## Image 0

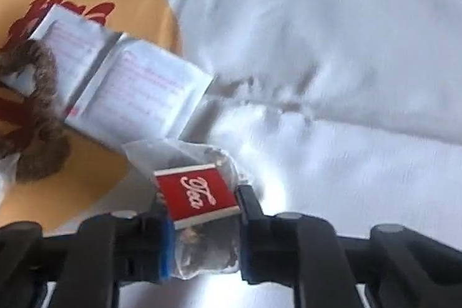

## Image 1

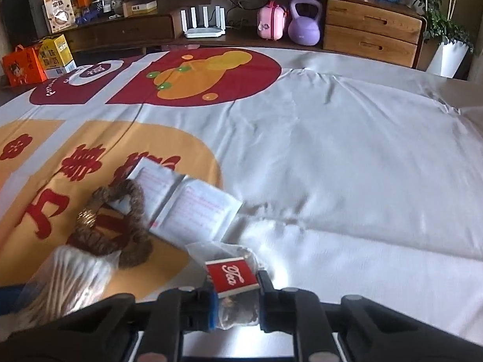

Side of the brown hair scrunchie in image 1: left.
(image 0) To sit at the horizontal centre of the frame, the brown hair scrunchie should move right.
